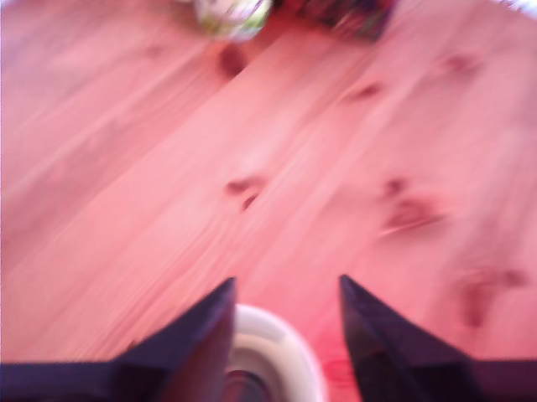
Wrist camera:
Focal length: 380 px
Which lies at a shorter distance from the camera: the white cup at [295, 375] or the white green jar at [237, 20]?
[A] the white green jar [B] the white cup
B
